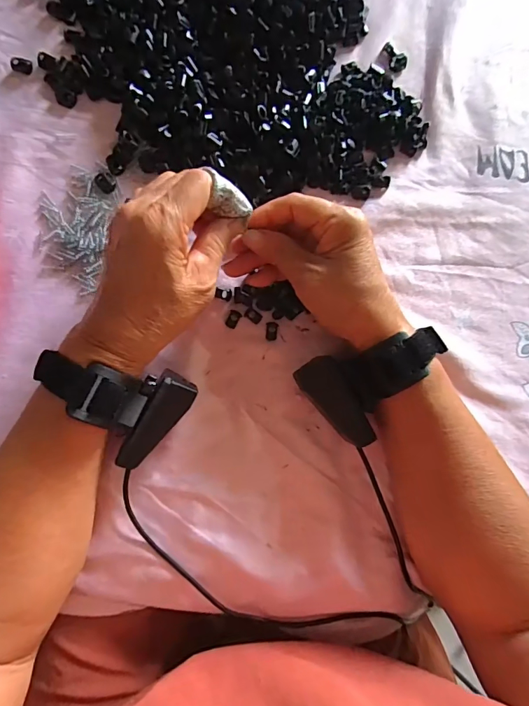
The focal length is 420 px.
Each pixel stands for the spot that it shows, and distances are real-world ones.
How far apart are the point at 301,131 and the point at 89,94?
17.8 centimetres

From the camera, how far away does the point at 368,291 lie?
284 mm

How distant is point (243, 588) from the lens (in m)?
0.320

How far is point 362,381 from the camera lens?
299 mm

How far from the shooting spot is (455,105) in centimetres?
37.8

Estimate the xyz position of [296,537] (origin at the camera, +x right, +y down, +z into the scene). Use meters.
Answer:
(0.024, 0.138, 0.320)

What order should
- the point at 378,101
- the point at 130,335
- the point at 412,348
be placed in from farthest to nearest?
the point at 378,101
the point at 412,348
the point at 130,335

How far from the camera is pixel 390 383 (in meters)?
0.288

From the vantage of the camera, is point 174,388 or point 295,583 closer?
point 174,388

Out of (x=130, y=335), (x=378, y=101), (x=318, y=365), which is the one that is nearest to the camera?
(x=130, y=335)

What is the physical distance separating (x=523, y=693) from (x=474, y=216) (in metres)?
0.337

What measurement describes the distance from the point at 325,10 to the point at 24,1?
0.837 ft

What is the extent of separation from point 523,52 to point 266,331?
36.1 centimetres

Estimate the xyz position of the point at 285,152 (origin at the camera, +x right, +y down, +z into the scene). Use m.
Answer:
(0.017, -0.162, 0.339)

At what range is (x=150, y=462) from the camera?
317 mm

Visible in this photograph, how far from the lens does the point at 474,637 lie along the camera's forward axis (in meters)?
0.282

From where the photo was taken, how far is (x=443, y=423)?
0.288 metres

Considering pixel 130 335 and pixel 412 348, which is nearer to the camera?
pixel 130 335

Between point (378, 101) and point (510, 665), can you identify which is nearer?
point (510, 665)

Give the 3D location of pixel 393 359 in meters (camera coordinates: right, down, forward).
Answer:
(0.086, 0.005, 0.284)

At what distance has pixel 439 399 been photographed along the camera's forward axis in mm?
291

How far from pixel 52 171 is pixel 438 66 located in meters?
0.349

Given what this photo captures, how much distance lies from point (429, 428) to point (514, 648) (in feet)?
0.447
